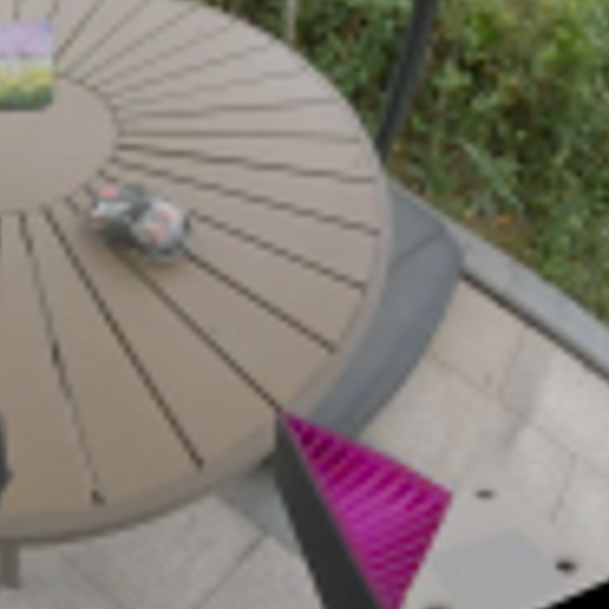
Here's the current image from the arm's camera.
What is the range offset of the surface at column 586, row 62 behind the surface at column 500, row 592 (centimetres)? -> It's 151 centimetres farther away.
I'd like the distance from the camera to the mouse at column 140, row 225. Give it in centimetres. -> 48 centimetres from the camera.
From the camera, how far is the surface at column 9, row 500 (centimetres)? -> The surface at column 9, row 500 sits about 34 centimetres away.
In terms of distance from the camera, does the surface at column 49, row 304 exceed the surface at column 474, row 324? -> No
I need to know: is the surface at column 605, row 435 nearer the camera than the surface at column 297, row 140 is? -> No
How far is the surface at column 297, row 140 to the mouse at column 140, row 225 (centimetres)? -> It's about 25 centimetres.
